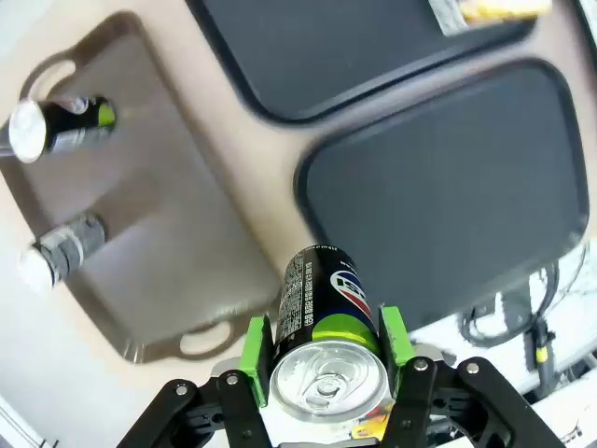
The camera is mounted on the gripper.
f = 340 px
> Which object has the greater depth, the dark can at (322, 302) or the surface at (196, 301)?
the surface at (196, 301)
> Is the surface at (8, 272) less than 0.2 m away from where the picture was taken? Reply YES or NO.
NO
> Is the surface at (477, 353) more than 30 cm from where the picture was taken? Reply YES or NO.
YES
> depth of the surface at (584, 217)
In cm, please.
33.2 cm
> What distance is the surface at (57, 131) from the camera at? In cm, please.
22.4 cm
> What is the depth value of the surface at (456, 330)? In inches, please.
23.3 in
